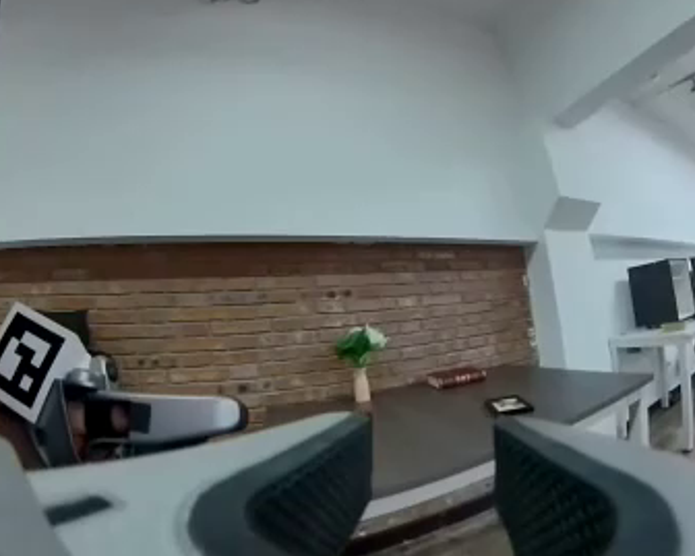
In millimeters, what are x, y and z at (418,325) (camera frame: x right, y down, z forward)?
(329, 228, 1444)

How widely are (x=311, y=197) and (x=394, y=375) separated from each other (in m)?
0.853

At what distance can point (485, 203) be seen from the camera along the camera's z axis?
4.868 ft

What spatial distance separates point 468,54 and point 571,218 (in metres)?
1.283

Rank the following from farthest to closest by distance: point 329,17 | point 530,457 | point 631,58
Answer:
point 329,17 → point 631,58 → point 530,457

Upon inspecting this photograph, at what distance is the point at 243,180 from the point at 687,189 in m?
4.403

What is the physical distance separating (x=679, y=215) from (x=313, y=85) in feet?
11.690

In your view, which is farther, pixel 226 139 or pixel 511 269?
pixel 511 269

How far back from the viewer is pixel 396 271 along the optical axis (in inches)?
57.82

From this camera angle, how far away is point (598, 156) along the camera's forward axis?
180.8 cm

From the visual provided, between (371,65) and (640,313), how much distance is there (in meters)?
2.465

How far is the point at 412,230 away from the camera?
4.494 ft

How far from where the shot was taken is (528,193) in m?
1.548

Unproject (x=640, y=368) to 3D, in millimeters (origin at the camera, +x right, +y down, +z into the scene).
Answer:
(2157, 744, 1654)

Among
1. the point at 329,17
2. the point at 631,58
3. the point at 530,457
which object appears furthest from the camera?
the point at 329,17

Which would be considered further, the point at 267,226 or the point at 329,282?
the point at 329,282

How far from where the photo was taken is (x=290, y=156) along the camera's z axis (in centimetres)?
131.4

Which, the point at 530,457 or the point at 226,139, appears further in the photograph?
the point at 226,139

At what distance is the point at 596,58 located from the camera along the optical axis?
106.5 cm

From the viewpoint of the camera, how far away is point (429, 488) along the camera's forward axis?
0.535m

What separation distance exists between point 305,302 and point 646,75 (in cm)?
203.4

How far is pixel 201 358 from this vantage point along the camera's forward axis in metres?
1.247

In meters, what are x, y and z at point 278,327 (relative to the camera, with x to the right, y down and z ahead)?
(-0.288, 0.204, 1.327)
